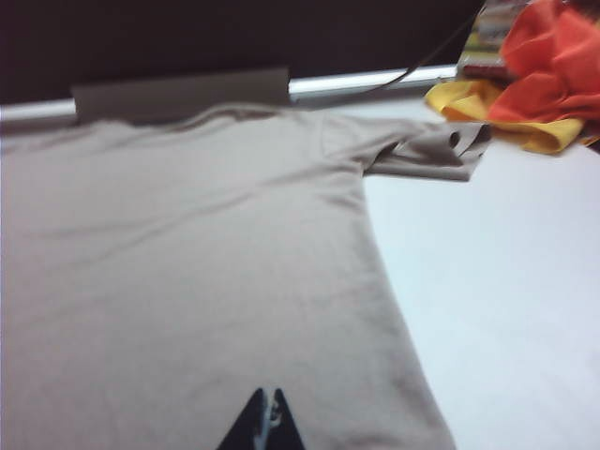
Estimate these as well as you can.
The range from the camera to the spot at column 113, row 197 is fifty centimetres.
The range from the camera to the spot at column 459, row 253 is thirty-seven centimetres.
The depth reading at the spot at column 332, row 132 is sixty-one centimetres.
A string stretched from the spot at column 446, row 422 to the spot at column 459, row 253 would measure sixteen centimetres.
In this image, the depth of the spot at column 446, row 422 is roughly twenty-five centimetres.
